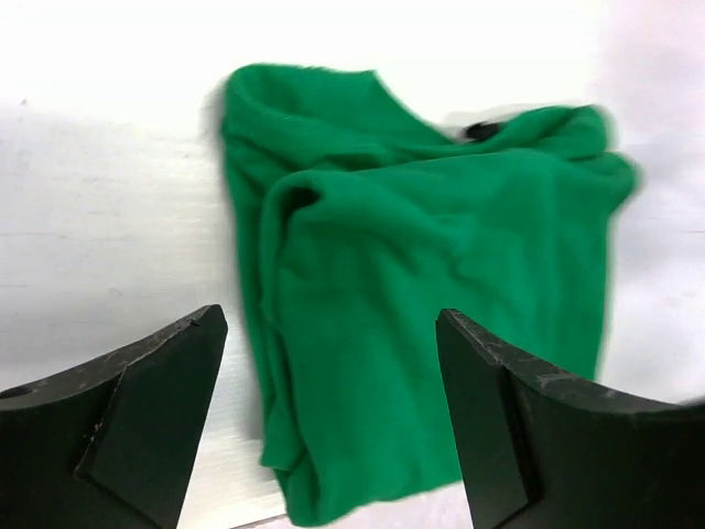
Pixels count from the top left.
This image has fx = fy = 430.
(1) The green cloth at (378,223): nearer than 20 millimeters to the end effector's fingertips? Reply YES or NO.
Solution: NO
